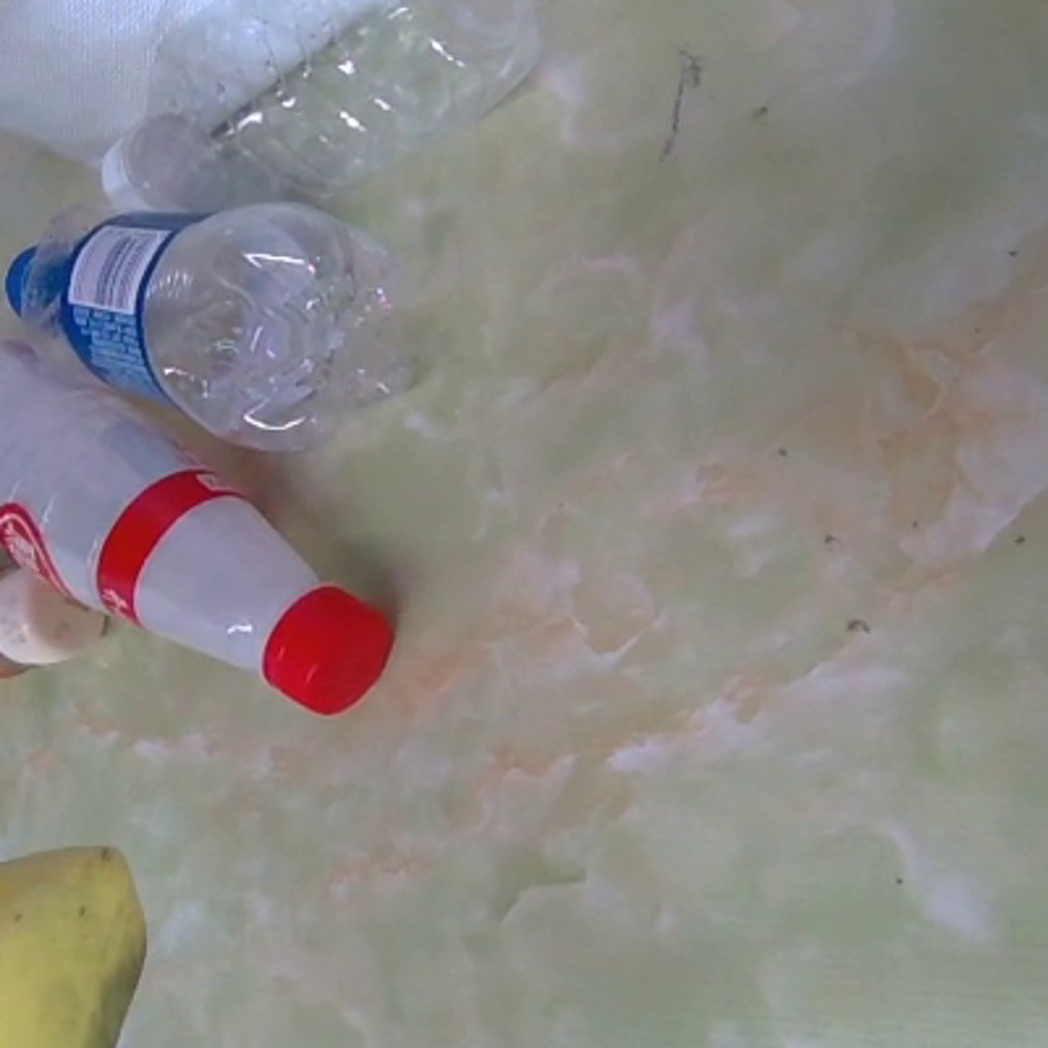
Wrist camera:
### Which object, the red cap at 334,640 or the blue-labelled bottle, has the smaller real-world dimensions?
1) the blue-labelled bottle 2) the red cap
2

### Going by the picture alone, is the red cap at 334,640 up or down from the blue-labelled bottle? Choose one.
1) up 2) down
2

